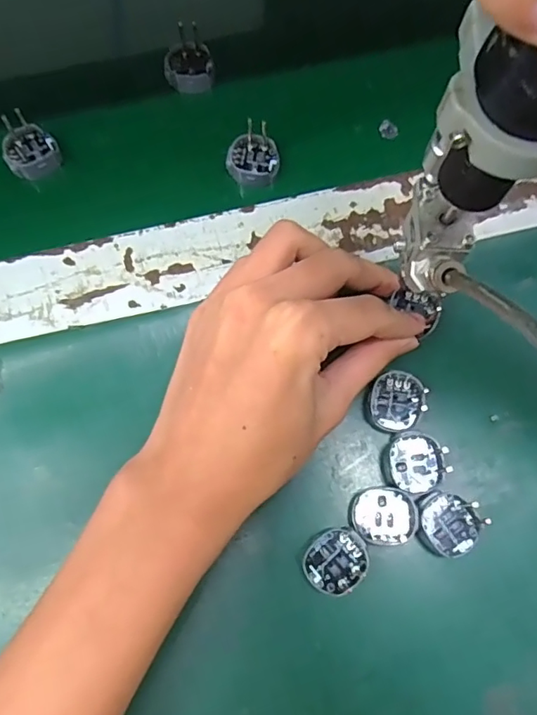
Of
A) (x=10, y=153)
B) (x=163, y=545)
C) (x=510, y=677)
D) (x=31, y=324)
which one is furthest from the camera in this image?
(x=10, y=153)

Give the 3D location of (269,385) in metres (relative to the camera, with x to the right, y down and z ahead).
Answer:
(0.000, 0.010, 0.197)

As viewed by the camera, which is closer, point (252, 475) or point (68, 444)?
point (252, 475)

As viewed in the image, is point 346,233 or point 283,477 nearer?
point 283,477

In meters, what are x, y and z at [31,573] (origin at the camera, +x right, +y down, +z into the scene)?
(-0.106, 0.096, 0.239)

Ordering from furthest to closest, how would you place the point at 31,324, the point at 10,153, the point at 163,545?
the point at 10,153 → the point at 31,324 → the point at 163,545

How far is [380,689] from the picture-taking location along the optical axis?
228 millimetres

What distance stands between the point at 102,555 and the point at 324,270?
14.4 cm

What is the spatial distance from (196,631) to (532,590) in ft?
0.490

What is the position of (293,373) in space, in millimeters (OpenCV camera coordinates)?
(9, 6, 199)

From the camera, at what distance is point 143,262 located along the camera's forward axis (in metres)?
0.280

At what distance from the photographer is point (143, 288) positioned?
0.906 feet

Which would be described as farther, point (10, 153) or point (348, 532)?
point (10, 153)

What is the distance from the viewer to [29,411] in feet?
0.836

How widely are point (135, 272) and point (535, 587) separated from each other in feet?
0.793

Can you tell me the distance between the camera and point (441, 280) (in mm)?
194

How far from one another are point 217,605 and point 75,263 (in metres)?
0.182

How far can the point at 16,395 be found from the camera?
256 millimetres

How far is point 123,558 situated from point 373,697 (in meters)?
0.123

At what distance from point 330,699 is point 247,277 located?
0.596 feet

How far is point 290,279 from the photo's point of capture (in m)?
0.217

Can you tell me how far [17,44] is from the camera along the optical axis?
102.4 centimetres

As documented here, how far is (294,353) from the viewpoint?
0.646 ft
